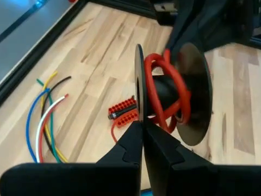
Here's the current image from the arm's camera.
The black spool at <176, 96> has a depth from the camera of 0.124 meters.
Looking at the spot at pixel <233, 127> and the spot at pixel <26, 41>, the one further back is the spot at pixel <26, 41>.
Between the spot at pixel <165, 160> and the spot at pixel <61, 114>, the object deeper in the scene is the spot at pixel <61, 114>.
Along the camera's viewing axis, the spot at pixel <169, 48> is 0.154 meters out.
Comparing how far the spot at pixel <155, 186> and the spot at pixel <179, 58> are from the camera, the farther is the spot at pixel <179, 58>.
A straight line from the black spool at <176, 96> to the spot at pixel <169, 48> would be 0.051 meters long.
